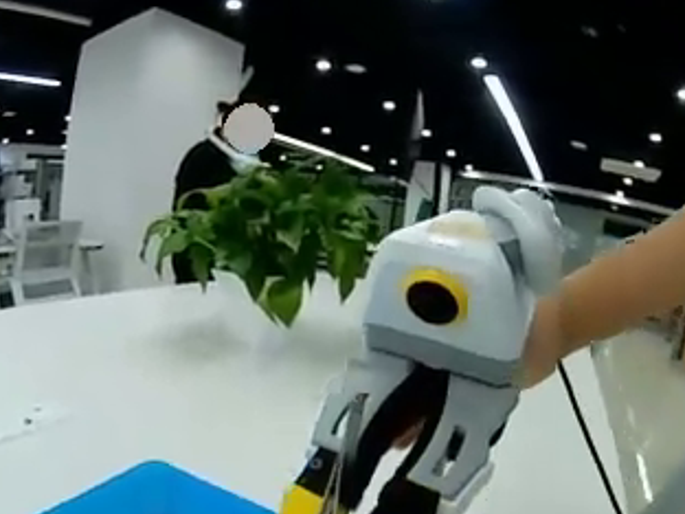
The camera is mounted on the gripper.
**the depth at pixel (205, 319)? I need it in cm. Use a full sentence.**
The depth of pixel (205, 319) is 96 centimetres.

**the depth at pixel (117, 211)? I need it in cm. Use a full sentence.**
The depth of pixel (117, 211) is 304 centimetres.

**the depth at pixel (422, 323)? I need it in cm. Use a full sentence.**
The depth of pixel (422, 323) is 19 centimetres.

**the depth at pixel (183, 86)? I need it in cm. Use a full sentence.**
The depth of pixel (183, 86) is 333 centimetres.

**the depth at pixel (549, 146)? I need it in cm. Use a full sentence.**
The depth of pixel (549, 146) is 524 centimetres.

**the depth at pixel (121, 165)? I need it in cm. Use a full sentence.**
The depth of pixel (121, 165) is 305 centimetres.

